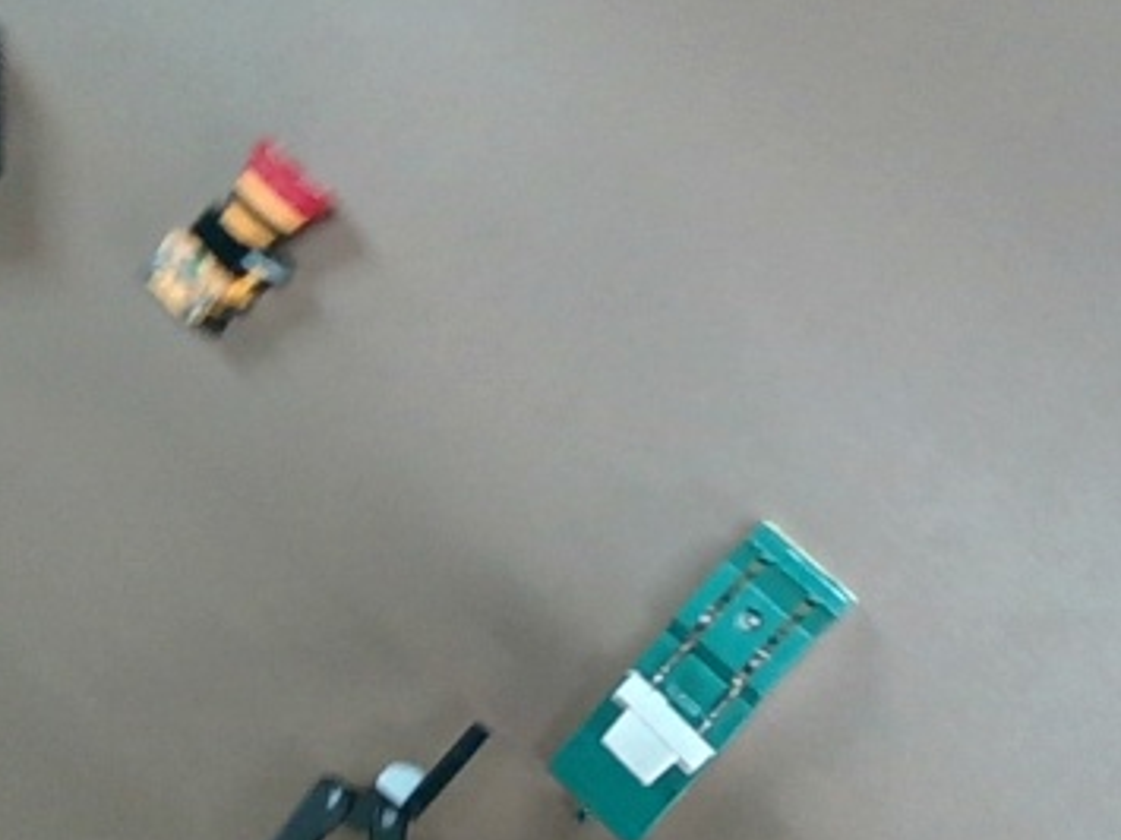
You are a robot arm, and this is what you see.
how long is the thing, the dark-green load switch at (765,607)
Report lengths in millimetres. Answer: 121 millimetres.
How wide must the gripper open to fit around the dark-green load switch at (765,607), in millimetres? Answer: 43 millimetres.
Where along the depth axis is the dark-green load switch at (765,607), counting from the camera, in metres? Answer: 0.415 metres.
